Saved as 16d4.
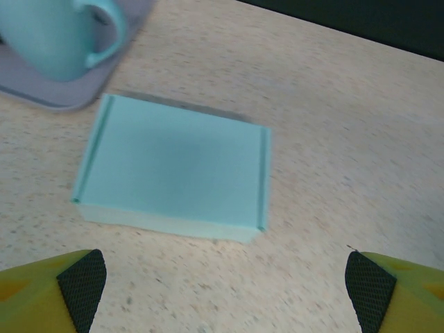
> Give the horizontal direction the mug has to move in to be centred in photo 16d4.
Right
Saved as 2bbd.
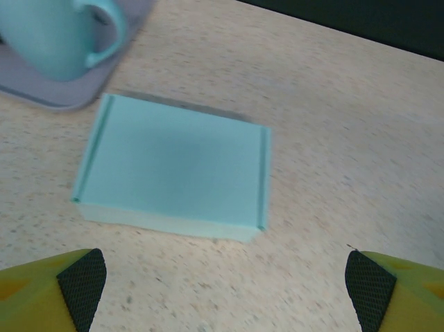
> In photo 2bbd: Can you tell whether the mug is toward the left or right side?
Left
